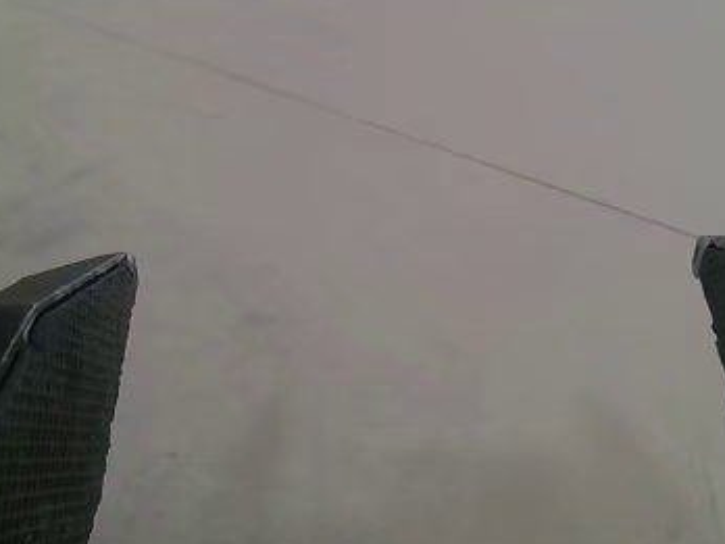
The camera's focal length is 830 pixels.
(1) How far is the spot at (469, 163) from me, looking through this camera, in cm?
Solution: 28 cm
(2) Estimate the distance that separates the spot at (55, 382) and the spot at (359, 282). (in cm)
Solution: 16 cm
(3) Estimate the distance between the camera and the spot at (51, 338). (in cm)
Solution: 8 cm
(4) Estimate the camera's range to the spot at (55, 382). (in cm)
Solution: 8 cm
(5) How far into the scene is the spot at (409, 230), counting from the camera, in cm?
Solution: 26 cm
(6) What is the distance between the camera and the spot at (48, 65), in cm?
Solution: 35 cm
